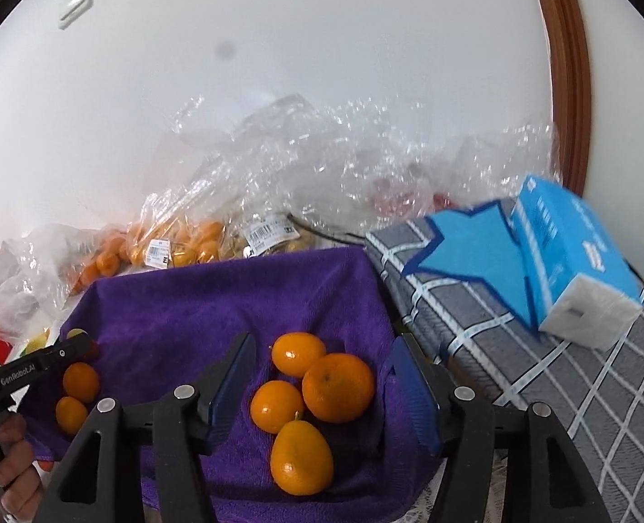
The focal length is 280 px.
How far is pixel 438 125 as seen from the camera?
1.104 ft

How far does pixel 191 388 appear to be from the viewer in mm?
72

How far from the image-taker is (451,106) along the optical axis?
32.4 centimetres

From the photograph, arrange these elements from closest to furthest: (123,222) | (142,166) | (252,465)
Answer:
(252,465), (142,166), (123,222)

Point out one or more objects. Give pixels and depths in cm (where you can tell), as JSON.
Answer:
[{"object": "orange", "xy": [338, 386], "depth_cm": 13.7}, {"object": "blue tissue pack", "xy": [578, 266]}, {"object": "folded grey checked cloth", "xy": [524, 321], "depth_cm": 15.3}]

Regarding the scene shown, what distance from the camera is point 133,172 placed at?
36.2cm

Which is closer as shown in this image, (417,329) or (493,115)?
(417,329)

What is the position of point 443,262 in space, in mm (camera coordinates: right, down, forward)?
(90, 0, 194)

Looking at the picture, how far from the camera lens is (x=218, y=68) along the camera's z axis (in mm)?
293

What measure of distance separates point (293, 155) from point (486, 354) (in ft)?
0.979

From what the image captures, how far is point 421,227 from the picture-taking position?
227 millimetres

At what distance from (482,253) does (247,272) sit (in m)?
0.209

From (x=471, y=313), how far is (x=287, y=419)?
0.125 meters

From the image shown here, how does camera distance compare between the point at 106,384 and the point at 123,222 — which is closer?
the point at 106,384

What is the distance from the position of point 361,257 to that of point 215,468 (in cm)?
19.3

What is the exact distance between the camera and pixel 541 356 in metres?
0.123

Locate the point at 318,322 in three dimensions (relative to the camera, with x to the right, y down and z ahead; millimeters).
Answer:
(-3, 47, 212)

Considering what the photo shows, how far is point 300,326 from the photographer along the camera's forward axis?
210mm
